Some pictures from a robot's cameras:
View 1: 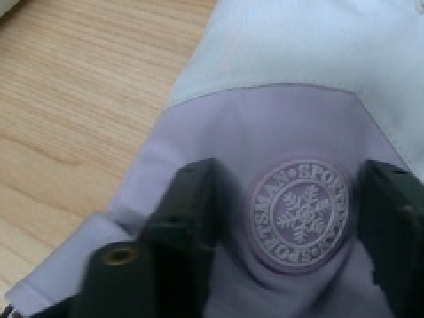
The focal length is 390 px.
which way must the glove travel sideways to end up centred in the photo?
left
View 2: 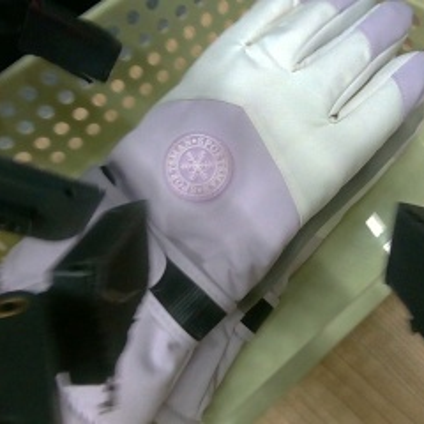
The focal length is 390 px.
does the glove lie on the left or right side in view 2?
right
